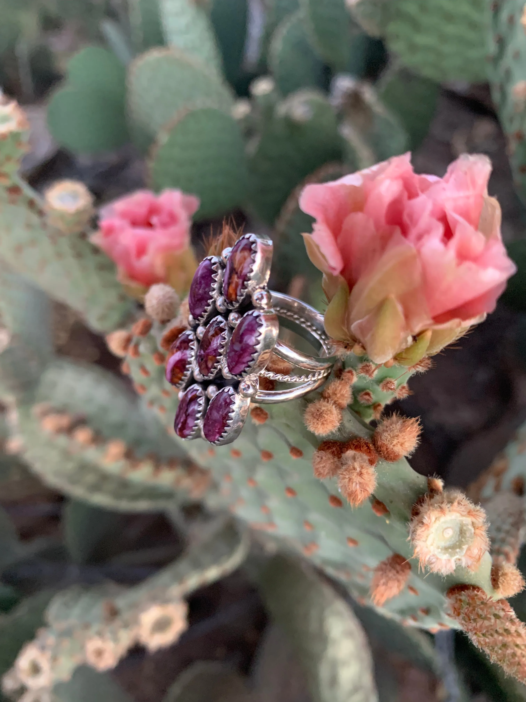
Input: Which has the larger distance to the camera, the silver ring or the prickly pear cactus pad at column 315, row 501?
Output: Of the silver ring and the prickly pear cactus pad at column 315, row 501, the camera is farther from the prickly pear cactus pad.
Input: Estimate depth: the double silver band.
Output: The distance from the camera to the double silver band is 0.114 metres.
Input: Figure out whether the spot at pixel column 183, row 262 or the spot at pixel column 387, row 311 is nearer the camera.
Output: Between the spot at pixel column 387, row 311 and the spot at pixel column 183, row 262, the one closer to the camera is the spot at pixel column 387, row 311.
